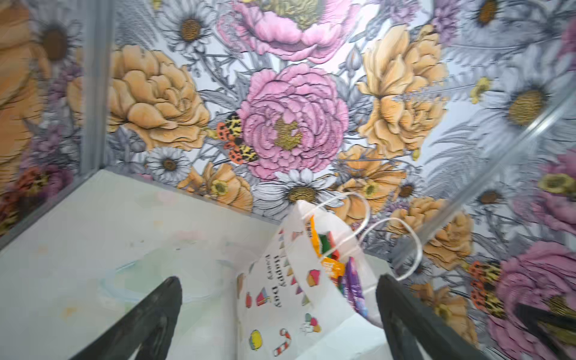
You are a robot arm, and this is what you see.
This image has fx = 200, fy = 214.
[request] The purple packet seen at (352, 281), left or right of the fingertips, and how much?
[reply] 12.6 centimeters to the right
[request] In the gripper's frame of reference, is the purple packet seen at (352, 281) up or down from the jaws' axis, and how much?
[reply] 22.2 centimeters down
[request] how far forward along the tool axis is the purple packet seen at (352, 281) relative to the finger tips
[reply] roughly 16.8 centimeters
